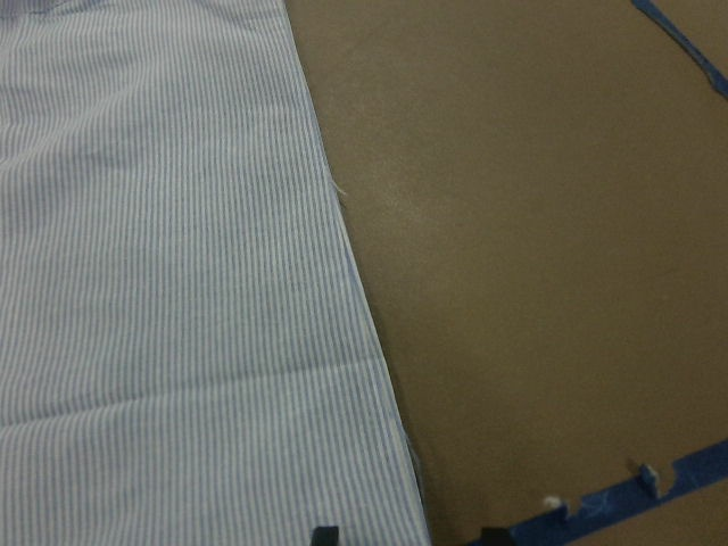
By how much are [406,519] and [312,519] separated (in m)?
0.03

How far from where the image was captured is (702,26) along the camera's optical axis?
0.27m

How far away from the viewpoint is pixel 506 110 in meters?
0.24

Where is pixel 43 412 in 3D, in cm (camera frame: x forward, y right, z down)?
(18.6, -11.4, 5.0)

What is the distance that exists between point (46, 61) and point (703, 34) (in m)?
0.34

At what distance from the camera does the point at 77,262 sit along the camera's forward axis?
0.21 m

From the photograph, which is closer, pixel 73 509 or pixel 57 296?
pixel 73 509

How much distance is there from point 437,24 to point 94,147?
181mm

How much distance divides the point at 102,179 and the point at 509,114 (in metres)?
0.19

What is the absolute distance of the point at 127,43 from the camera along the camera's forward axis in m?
0.28

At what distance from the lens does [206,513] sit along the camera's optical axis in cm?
16.6

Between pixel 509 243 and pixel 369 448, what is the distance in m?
0.10

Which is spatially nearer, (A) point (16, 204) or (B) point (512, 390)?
(B) point (512, 390)

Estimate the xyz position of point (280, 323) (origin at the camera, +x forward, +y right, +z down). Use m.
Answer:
(0.197, -0.032, 0.020)

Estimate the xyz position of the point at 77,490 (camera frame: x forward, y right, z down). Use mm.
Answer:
(172, -94, 72)

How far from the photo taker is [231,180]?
0.23 metres

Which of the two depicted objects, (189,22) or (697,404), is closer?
(697,404)

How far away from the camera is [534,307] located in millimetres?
198

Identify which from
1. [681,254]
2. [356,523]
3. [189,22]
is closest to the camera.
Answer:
[356,523]

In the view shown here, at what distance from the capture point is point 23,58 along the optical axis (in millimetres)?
272

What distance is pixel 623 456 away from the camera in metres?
0.17

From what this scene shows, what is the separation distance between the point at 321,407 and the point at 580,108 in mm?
180

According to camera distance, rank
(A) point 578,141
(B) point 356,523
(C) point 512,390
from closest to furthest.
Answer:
(B) point 356,523
(C) point 512,390
(A) point 578,141
